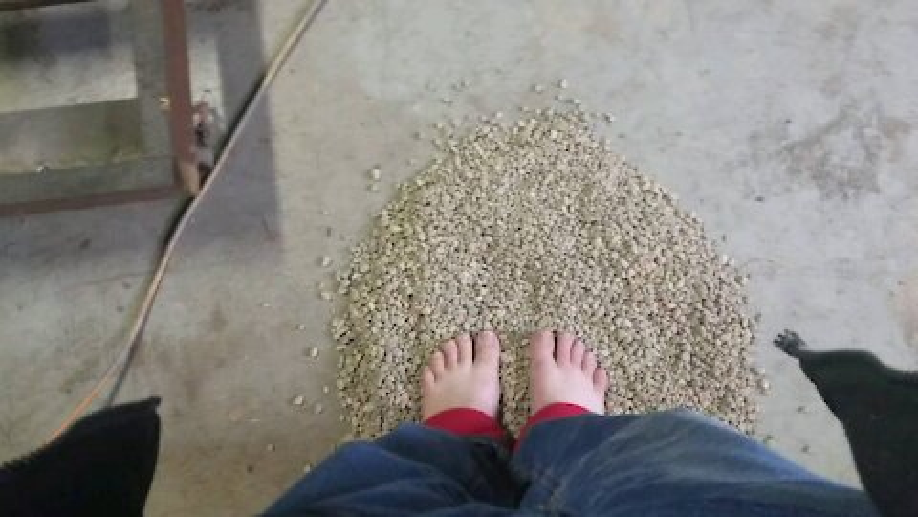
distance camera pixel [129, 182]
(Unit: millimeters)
about 1953 mm
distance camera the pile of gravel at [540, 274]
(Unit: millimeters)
about 2060 mm
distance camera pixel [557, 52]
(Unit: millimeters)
about 2209 mm
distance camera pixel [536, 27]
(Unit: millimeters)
about 2221 mm
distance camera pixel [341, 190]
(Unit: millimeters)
about 2113 mm
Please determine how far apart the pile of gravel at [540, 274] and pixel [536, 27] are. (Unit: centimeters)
about 35.6 cm
